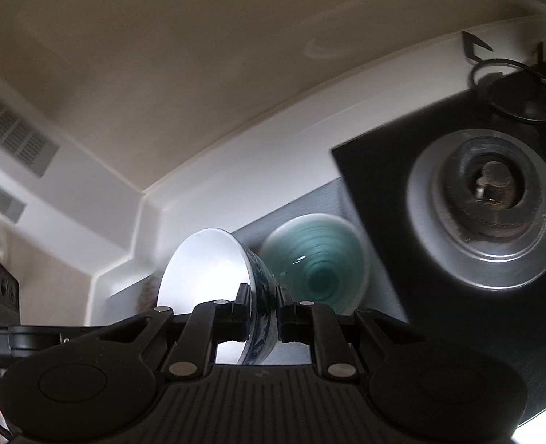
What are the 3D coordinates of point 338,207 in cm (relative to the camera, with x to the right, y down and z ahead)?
(8.0, -1.8, 32.7)

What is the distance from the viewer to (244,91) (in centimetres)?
38.8

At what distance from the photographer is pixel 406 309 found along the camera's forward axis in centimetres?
22.8

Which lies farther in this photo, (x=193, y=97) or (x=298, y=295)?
(x=193, y=97)

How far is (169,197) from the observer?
1.714ft

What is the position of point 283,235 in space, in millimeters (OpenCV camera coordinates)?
(11, 15, 307)

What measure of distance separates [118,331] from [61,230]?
43.4 cm

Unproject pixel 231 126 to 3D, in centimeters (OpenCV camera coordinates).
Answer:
(-6.8, -16.0, 43.8)

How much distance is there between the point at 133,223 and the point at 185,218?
0.104 m

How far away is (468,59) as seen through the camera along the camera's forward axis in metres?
0.317

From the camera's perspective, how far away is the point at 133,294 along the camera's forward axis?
0.451 metres

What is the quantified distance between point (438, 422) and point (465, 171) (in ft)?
0.873

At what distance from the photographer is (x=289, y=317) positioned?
9.8cm

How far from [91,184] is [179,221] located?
0.182m

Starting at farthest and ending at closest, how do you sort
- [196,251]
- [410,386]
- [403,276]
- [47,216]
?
1. [47,216]
2. [403,276]
3. [196,251]
4. [410,386]

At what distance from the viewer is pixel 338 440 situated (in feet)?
0.117

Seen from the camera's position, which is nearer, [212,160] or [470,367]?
[470,367]

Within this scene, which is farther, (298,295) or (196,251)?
(298,295)

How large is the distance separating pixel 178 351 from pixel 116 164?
493 mm

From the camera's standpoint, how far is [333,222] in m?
0.274

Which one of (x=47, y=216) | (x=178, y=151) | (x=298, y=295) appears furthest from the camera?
(x=178, y=151)

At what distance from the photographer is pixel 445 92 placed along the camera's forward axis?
0.322 m

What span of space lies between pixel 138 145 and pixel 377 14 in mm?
451
